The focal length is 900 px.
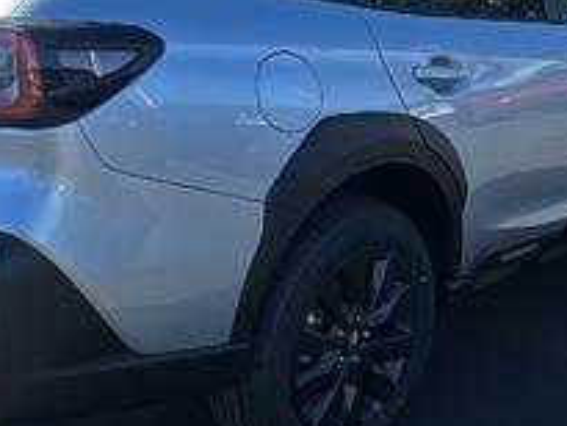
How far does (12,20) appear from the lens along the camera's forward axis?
6.26 ft

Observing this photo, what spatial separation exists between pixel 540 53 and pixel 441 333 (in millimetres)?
1239

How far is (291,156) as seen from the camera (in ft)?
7.60

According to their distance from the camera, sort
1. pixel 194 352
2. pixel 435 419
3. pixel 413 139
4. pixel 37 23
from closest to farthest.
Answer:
pixel 37 23
pixel 194 352
pixel 413 139
pixel 435 419

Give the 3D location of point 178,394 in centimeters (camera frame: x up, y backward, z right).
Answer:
(-44, -227, -26)

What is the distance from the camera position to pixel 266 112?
7.36ft

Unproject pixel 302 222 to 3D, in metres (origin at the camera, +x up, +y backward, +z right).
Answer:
(-0.02, -2.41, 0.05)

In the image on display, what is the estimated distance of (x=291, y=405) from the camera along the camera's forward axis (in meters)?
2.58

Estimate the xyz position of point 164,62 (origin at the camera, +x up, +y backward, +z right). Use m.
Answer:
(0.35, -2.04, -0.28)

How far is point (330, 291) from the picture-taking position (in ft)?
8.73

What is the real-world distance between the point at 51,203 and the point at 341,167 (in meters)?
0.83

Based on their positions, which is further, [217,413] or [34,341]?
[217,413]

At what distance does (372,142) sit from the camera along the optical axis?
2.50m

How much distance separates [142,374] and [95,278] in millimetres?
305

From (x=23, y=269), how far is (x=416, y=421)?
1.68 meters

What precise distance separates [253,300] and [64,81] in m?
0.77

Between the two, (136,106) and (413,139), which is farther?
(413,139)

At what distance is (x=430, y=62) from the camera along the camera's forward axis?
108 inches

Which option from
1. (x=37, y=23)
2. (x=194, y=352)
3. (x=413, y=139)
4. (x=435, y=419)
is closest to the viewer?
(x=37, y=23)

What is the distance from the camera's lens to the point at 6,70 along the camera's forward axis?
191 centimetres

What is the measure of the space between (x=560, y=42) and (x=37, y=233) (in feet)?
7.21

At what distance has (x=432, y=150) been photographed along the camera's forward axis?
109 inches

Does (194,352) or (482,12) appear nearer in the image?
(194,352)
